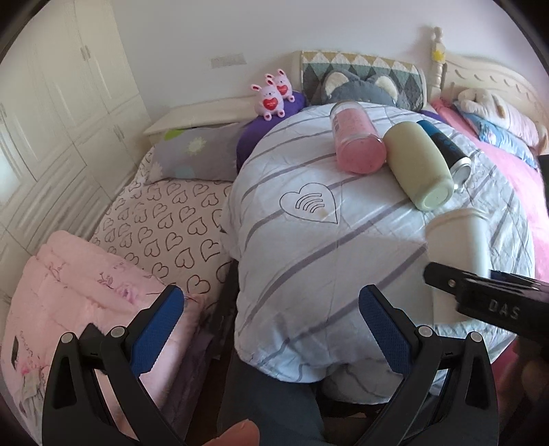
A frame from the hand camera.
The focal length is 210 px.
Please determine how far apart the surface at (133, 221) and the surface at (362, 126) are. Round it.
107 centimeters
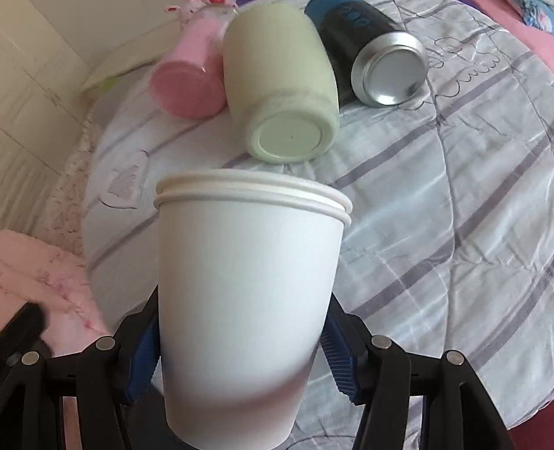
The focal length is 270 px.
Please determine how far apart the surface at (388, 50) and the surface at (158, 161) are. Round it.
19 centimeters
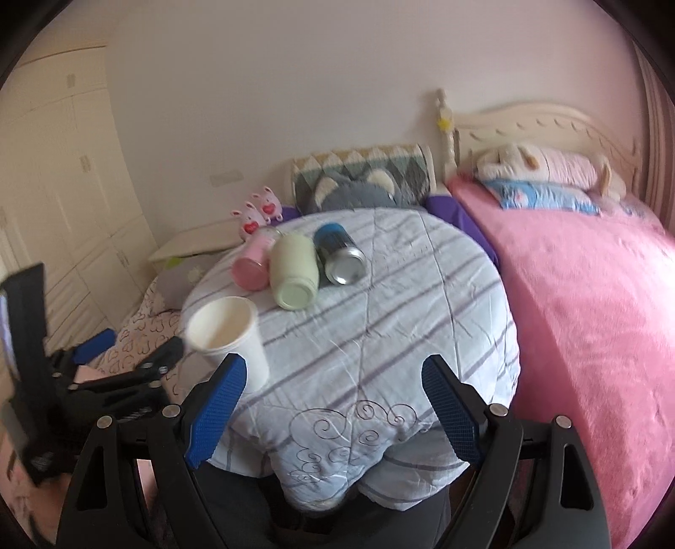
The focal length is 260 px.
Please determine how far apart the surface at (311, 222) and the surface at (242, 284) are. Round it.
28 centimeters
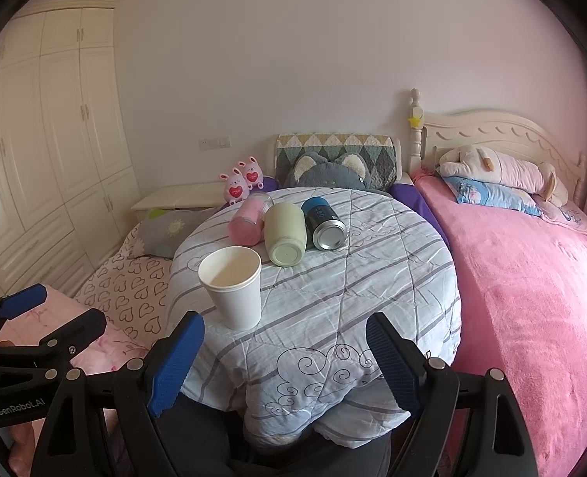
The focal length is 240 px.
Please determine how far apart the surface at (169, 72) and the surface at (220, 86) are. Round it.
49 centimeters
